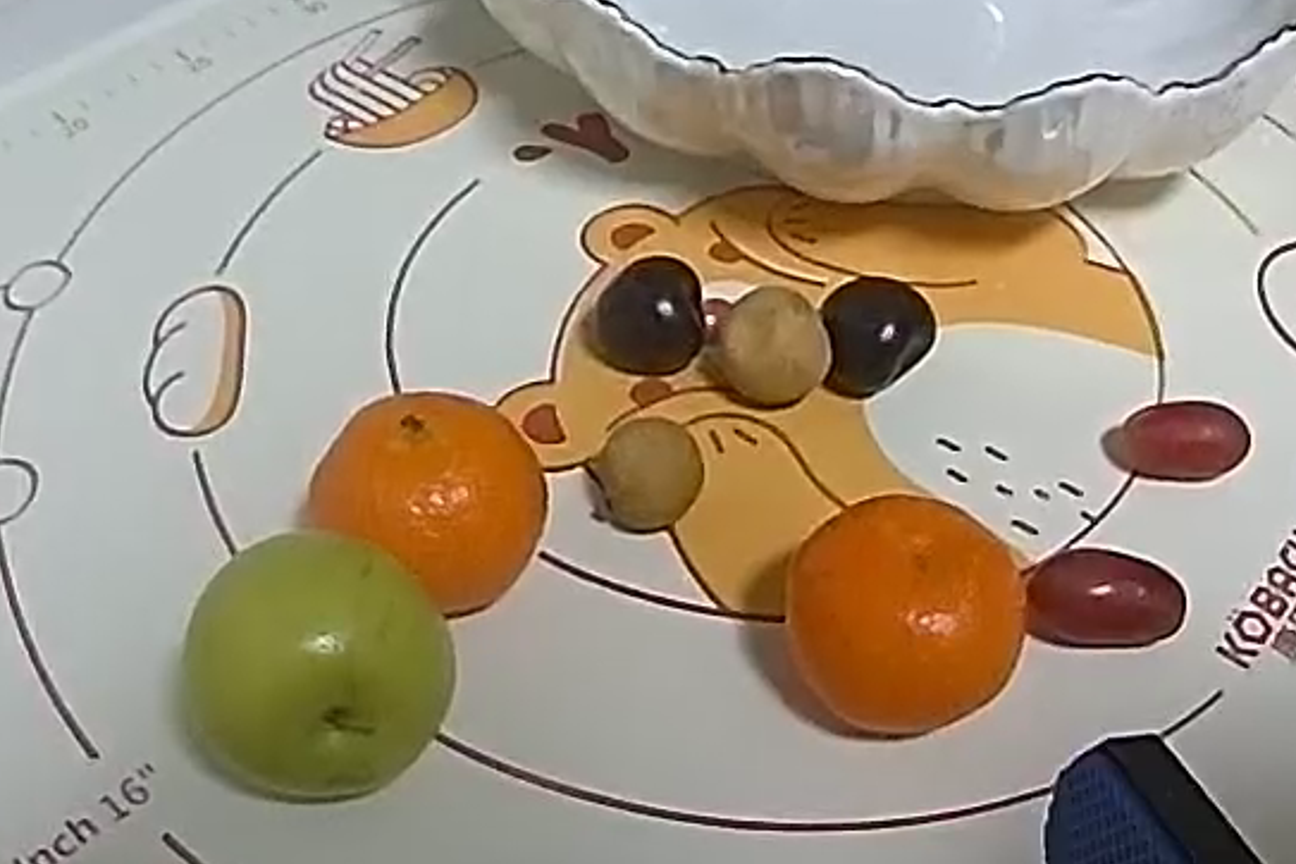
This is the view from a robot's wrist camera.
<question>In a left-right mirrored copy of the photo, which side of the green apple is the red grape at pixel x=1106, y=595 on, left or right?</question>
<answer>Left.</answer>
<question>Rotate the picture 90 degrees anticlockwise: which edge, bottom or top, is the green apple now closer to?</question>
<answer>Bottom.</answer>
<question>If the right half of the photo were blacked out, could you still see the red grape at pixel x=1106, y=595?</question>
<answer>No.</answer>
